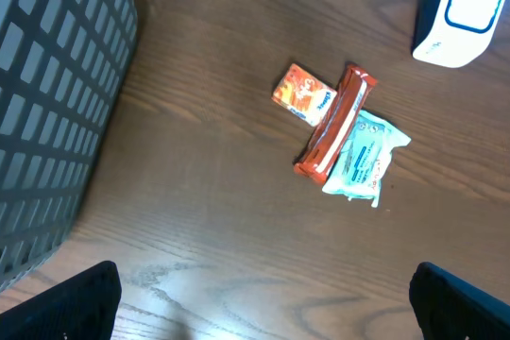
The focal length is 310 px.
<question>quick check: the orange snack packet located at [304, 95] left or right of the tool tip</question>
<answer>right</answer>
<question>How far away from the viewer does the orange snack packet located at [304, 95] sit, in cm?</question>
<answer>41.7</answer>
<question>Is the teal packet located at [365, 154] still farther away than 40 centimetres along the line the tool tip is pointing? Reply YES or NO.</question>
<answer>NO.</answer>
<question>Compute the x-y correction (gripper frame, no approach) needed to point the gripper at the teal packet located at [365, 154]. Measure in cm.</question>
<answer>14.1 right, 9.4 down</answer>
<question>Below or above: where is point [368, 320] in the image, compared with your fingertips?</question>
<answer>Below.</answer>
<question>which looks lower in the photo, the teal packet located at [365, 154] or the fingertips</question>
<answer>The fingertips.</answer>
